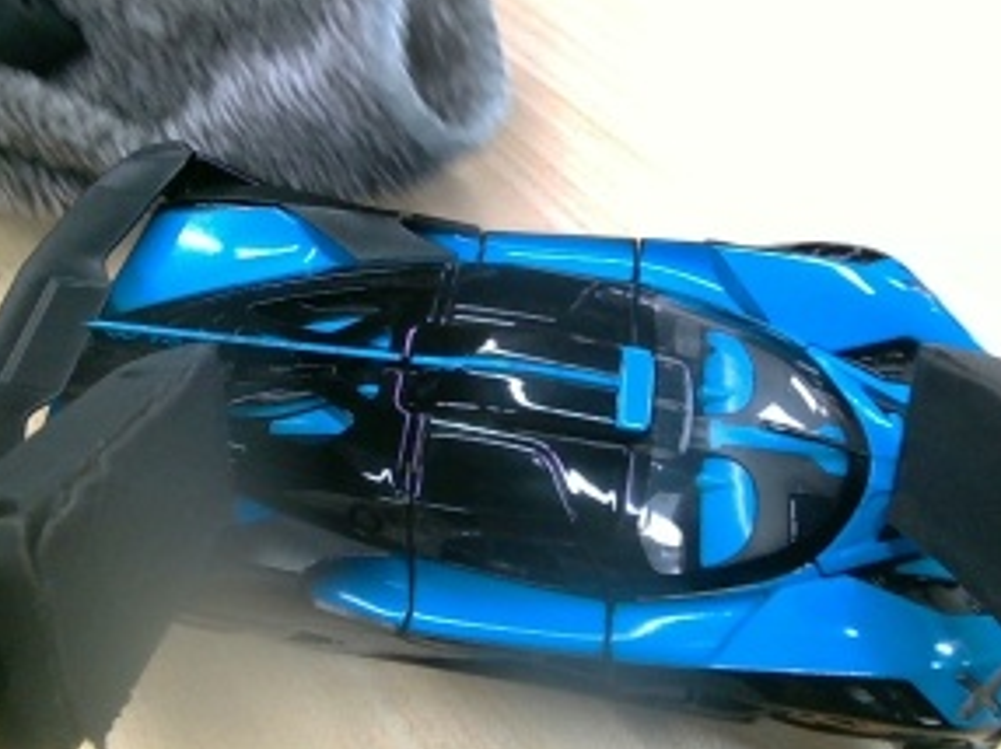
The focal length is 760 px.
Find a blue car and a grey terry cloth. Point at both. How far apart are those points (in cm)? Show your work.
Blue car: pixel (568, 425), depth ≈ 9.4 cm
Grey terry cloth: pixel (288, 33), depth ≈ 11.7 cm
Gap across the image ≈ 7.1 cm
Depth gap = 11.7 - 9.4 = 2.3 cm
Straight-line distance = √(gap across the image² + depth gap²) = √(7.1² + 2.3²) = 7.5 cm
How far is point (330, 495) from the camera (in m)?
0.096
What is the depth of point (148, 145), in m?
0.124
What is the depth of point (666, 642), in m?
0.090
